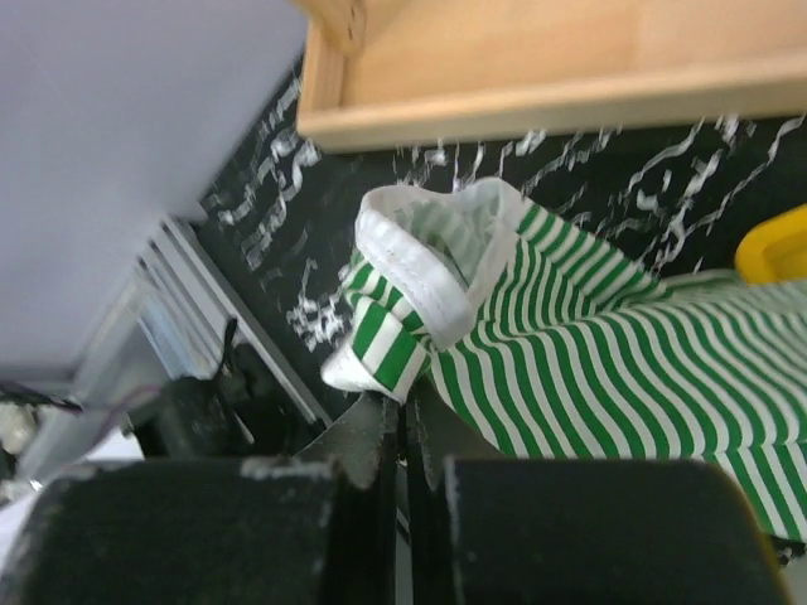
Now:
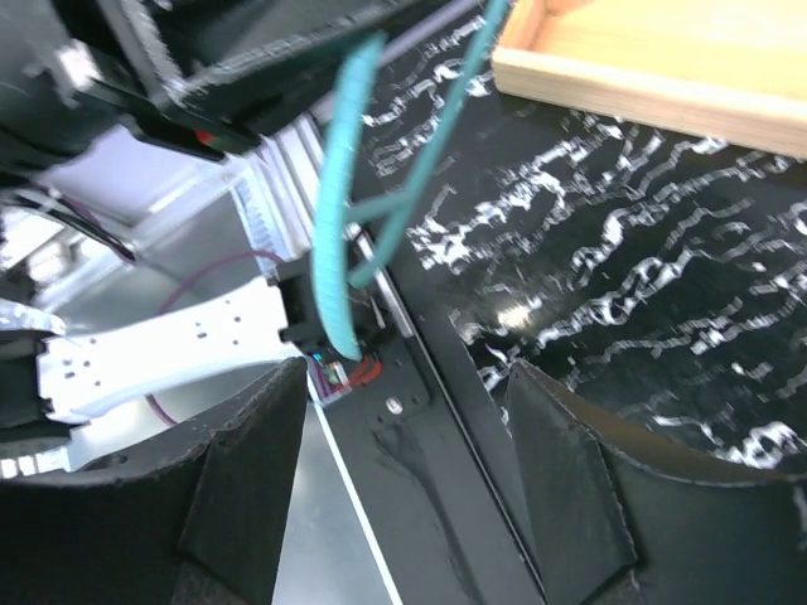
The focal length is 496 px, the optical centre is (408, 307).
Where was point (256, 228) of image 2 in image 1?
[166, 352]
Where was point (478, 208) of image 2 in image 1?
[340, 274]
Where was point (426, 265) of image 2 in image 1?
[310, 347]
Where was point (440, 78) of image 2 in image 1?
[277, 157]
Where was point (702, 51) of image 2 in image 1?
[496, 47]
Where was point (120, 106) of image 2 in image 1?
moved
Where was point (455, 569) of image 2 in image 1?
out of view
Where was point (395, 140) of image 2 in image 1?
[255, 228]
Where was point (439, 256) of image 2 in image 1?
[319, 334]
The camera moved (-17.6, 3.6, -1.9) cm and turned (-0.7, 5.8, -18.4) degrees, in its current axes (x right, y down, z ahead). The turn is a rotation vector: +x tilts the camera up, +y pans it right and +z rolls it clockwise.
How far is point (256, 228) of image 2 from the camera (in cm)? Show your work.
In image 1: (166, 352)
Lens distortion: small
Corrected for the turn = (166, 352) rotated by (0.7, -5.8, 18.4) degrees = (100, 257)
Disparity in x = 100 - 256 = -156 px
Pixels from centre = 100 - 408 = -308 px
Depth = (focal length * move right - pixels from centre * move ahead) / disparity = (496 * (-17.6) - (-308) * (-1.9)) / (-156) = (-8729.6 - 585.2) / (-156) = -9314.8 / (-156) = 59.7 cm
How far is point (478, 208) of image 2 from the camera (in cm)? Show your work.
In image 1: (340, 274)
Lens distortion: small
Corrected for the turn = (340, 274) rotated by (0.7, -5.8, 18.4) degrees = (304, 239)
Disparity in x = 304 - 478 = -174 px
Pixels from centre = 304 - 408 = -104 px
Depth = (focal length * move right - pixels from centre * move ahead) / disparity = (496 * (-17.6) - (-104) * (-1.9)) / (-174) = (-8729.6 - 197.6) / (-174) = -8927.2 / (-174) = 51.3 cm
